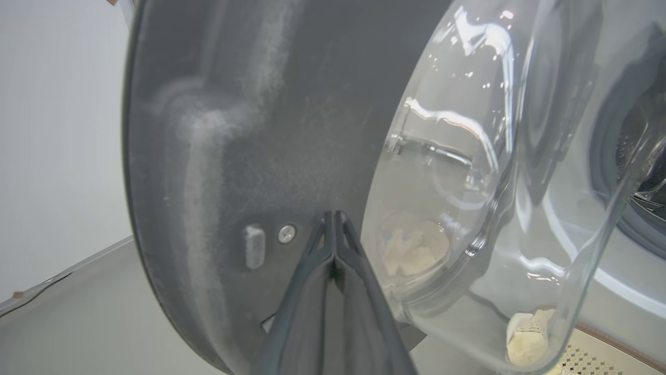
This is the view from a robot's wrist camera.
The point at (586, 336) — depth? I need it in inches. Approximately 15.6 in.
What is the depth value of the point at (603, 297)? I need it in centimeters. Approximately 37.1 cm.
